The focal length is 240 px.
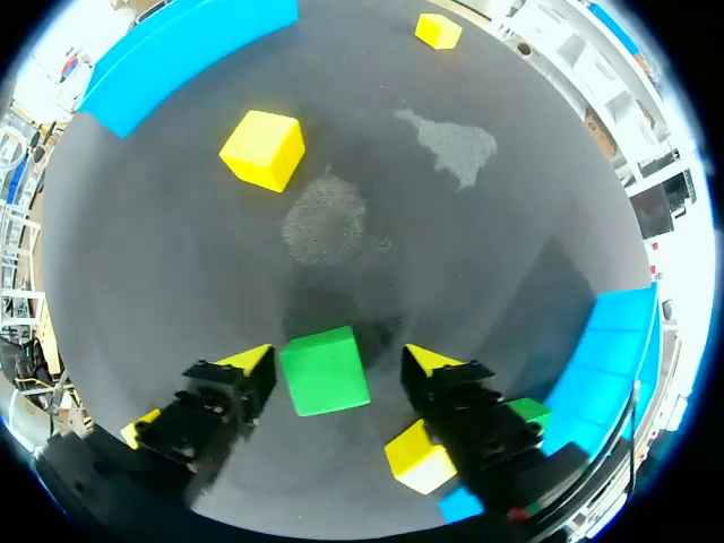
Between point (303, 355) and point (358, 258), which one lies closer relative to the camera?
point (303, 355)

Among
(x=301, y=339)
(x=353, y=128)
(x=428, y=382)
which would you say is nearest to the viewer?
(x=428, y=382)

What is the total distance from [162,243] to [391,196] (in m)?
0.139

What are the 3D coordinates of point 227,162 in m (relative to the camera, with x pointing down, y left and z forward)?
(-0.050, 0.058, 0.099)

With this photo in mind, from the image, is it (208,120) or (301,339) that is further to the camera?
(208,120)

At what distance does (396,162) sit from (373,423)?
0.460 feet

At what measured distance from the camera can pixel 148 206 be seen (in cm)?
11.9

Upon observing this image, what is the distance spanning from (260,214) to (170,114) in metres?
0.141

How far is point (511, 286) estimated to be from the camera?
0.371 ft

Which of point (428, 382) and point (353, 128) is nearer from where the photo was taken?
point (428, 382)

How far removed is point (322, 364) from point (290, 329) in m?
0.034

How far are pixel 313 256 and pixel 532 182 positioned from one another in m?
0.152

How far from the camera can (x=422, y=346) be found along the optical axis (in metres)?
0.109

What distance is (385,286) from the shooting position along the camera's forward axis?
0.369 ft

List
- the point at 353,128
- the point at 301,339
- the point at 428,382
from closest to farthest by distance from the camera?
the point at 428,382 < the point at 301,339 < the point at 353,128

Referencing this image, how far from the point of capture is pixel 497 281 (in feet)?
0.372

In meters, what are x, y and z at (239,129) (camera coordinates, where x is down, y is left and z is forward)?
(-0.065, 0.052, 0.093)

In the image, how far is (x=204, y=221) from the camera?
117mm

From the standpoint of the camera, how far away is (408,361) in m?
0.091

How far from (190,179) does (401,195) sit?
127mm

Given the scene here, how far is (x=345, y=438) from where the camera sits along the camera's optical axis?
0.103m

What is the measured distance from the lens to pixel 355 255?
11.4cm

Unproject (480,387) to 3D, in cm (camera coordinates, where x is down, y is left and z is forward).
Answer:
(4.1, -4.4, 6.4)
